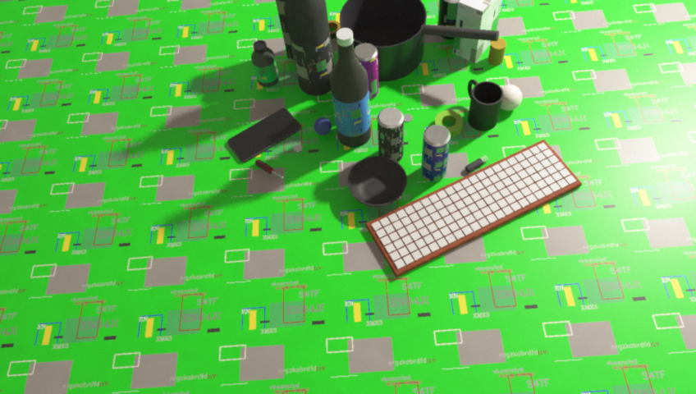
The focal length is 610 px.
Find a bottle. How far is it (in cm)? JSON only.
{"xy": [350, 94], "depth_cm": 120.5}
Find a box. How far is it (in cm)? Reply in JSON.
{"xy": [475, 20], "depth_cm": 135.6}
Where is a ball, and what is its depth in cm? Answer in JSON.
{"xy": [510, 98], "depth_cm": 133.5}
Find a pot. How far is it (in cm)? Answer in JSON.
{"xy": [397, 29], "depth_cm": 153.2}
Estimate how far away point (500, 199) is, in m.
1.245
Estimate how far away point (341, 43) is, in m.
1.121
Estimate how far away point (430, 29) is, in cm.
136.8
